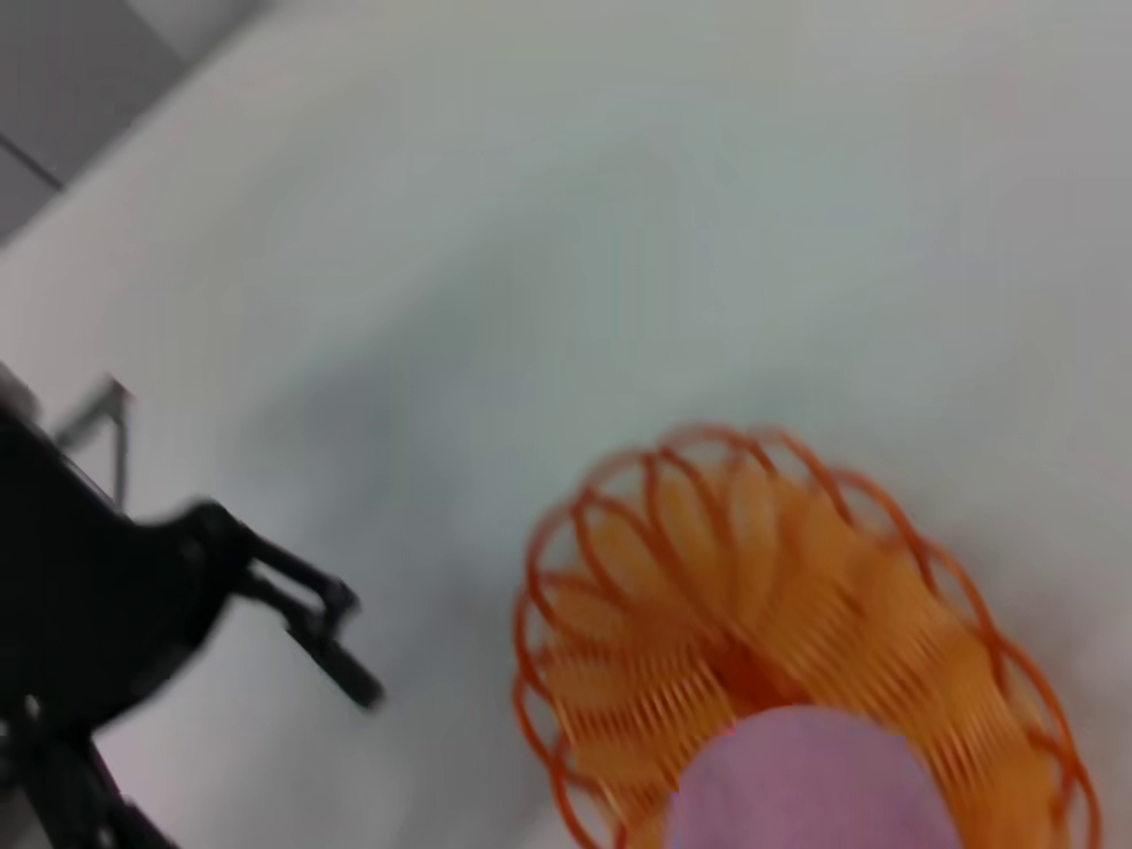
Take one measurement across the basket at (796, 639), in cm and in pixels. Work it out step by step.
Physical span ≈ 14.0 cm
Edges: (515, 636), (1005, 636)
Span in pixels = 1005 - 515 = 490 px
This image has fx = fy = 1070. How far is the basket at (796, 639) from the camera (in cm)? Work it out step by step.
Depth = focal length * physical span / span in pixels = 1070 * 14.0 / 490 = 30.6 cm
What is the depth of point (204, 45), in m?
0.705
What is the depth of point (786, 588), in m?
0.330
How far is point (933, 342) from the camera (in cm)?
36.1
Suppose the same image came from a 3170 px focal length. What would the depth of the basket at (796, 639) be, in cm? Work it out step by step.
Depth = focal length * physical span / span in pixels = 3170 * 14.0 / 490 = 90.6 cm
